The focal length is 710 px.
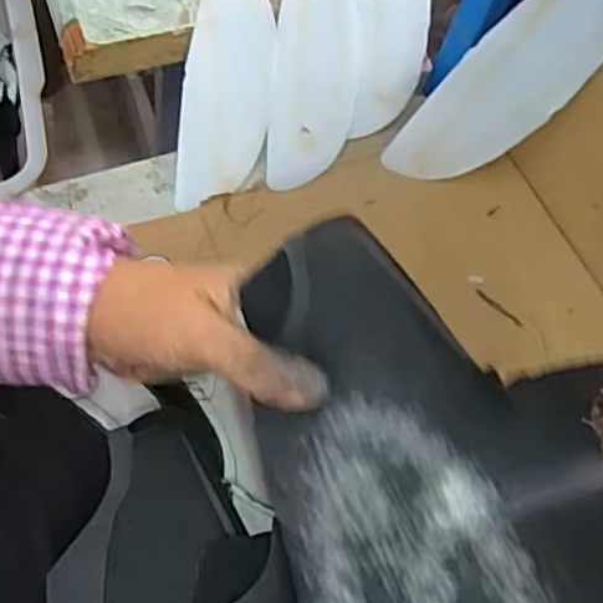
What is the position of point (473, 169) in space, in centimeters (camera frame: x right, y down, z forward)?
(13.2, -10.6, 57.1)

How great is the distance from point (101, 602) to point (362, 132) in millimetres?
392

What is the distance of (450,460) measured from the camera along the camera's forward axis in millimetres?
299

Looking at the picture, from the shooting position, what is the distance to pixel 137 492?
355 millimetres

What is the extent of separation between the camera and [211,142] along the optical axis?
55.2cm

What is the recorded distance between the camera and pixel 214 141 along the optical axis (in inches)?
21.75

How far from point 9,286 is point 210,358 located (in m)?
0.095

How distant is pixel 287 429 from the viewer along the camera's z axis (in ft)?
0.991

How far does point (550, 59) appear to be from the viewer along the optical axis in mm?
509

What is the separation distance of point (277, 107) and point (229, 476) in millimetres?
302

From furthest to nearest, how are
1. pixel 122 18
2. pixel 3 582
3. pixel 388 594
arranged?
pixel 122 18, pixel 3 582, pixel 388 594

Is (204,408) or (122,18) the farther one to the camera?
(122,18)

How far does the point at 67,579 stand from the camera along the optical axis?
1.130 ft

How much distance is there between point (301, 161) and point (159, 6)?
0.574ft

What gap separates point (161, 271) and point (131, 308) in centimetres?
2.1

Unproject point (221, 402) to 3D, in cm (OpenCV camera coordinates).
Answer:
(-4.6, 5.3, 40.5)

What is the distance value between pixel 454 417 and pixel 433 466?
0.81 inches

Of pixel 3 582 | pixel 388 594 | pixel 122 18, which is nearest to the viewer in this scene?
pixel 388 594

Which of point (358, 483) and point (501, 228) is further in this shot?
point (501, 228)

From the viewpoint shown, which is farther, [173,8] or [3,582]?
[173,8]

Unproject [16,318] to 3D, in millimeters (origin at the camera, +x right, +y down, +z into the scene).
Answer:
(-126, 8, 306)

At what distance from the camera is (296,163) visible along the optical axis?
569mm

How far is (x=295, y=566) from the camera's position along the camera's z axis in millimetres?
298
